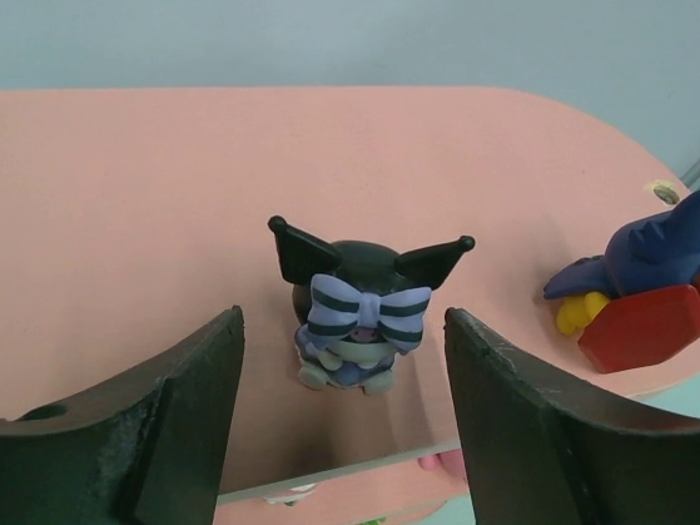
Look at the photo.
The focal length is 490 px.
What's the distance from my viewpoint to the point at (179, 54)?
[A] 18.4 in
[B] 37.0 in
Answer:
[A] 18.4 in
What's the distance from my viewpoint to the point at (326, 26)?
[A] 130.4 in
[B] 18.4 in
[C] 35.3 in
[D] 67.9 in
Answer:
[B] 18.4 in
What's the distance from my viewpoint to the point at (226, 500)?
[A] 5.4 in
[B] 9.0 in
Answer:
[A] 5.4 in
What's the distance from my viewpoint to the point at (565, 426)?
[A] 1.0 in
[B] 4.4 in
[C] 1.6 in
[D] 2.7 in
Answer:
[D] 2.7 in
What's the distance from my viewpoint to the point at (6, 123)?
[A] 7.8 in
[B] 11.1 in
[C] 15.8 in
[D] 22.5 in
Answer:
[A] 7.8 in
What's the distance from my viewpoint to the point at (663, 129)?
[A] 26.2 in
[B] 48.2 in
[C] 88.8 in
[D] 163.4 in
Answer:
[A] 26.2 in
